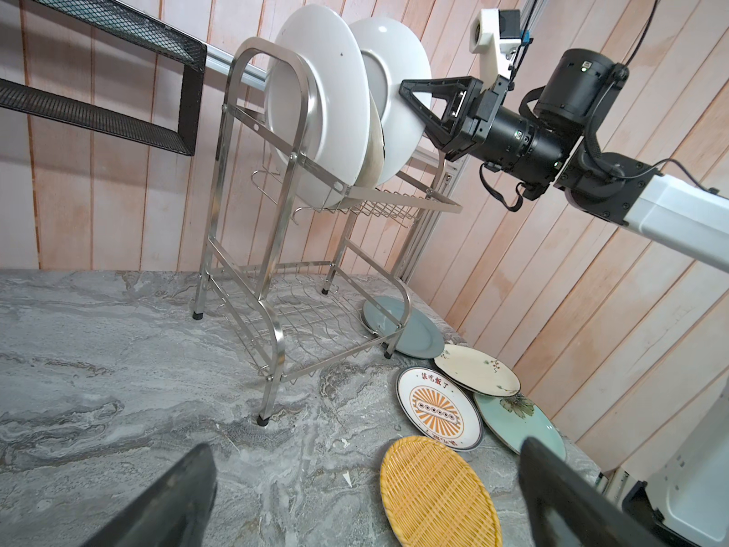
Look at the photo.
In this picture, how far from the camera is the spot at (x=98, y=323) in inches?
18.0 inches
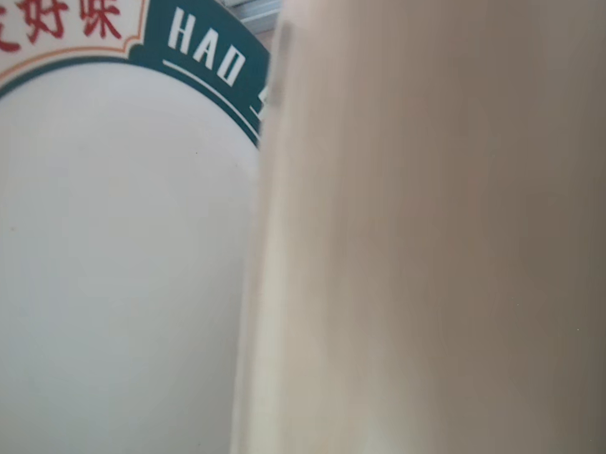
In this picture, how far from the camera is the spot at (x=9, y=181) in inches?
4.4 inches
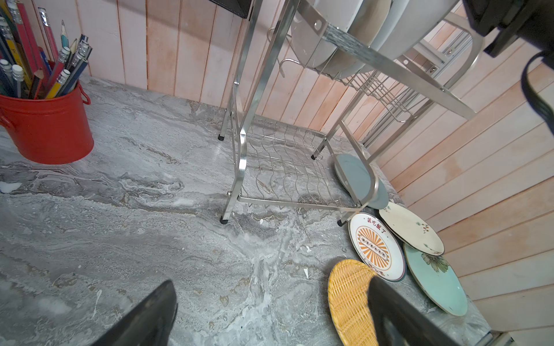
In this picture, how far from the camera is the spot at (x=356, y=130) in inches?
35.5 inches
